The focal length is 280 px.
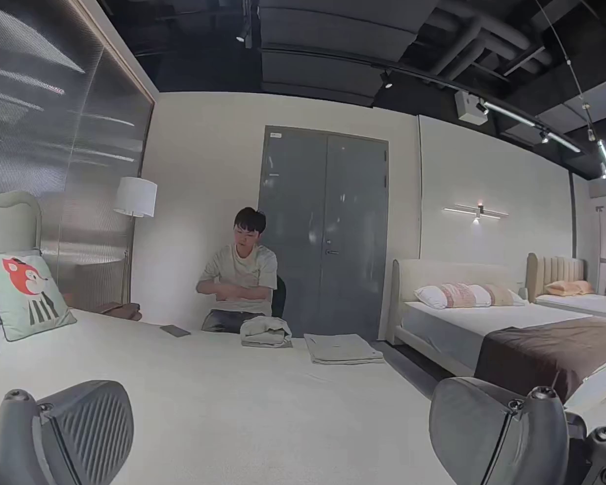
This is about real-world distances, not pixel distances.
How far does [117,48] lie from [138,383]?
264.2cm

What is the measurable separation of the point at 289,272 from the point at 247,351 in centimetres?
182.7

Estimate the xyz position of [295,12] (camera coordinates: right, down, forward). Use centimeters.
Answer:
(-2.6, -178.3, 168.6)

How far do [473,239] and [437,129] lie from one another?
1.47 m

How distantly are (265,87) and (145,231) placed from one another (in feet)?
6.81

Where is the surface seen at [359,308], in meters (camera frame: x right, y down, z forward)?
(0.622, 0.718, 2.974)

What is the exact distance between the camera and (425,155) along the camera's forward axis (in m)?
3.13

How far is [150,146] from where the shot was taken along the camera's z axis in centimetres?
271.2

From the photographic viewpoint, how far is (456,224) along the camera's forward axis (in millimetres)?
3130

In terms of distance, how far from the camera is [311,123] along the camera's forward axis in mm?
2979

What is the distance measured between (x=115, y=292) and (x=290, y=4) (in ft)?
9.67

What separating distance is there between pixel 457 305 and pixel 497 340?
3.638 feet

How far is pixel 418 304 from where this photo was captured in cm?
260.0

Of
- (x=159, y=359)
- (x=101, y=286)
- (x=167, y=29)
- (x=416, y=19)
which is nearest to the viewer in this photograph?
(x=159, y=359)

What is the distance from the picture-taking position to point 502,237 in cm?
322.6

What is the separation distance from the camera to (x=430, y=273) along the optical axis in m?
2.85

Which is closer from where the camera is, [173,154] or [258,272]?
[258,272]

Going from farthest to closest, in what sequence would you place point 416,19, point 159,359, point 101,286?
point 101,286 > point 416,19 > point 159,359

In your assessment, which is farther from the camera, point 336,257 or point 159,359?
point 336,257

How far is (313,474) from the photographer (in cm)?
40.1

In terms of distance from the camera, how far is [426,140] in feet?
10.30

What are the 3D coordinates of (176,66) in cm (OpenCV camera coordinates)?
(-154.0, -222.3, 280.2)

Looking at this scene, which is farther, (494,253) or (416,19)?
(494,253)
